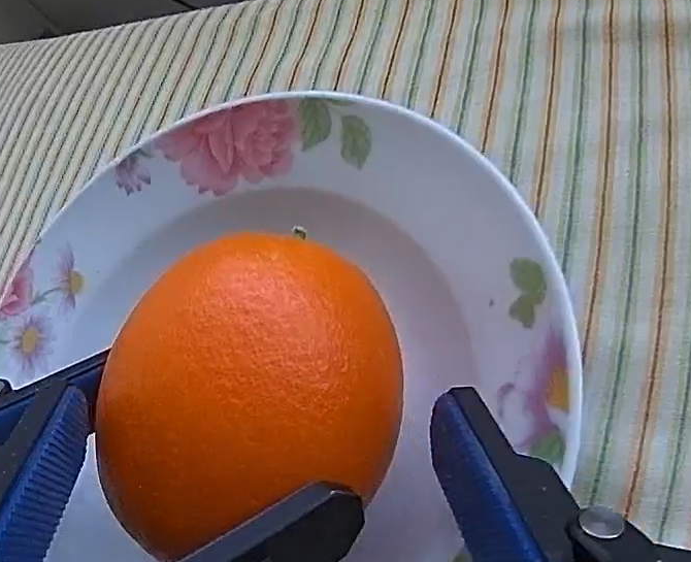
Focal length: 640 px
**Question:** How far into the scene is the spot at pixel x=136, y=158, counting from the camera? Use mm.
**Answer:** Somewhere near 189 millimetres.

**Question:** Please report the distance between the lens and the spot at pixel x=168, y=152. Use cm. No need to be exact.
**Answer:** It's about 19 centimetres away.

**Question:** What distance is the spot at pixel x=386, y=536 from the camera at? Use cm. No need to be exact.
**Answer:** Roughly 14 centimetres.

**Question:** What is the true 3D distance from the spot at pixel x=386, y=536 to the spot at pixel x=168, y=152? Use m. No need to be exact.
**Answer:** About 0.13 metres.

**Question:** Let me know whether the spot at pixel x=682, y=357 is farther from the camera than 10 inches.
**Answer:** No

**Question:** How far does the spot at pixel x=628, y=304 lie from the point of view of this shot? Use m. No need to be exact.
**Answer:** Somewhere near 0.15 metres.

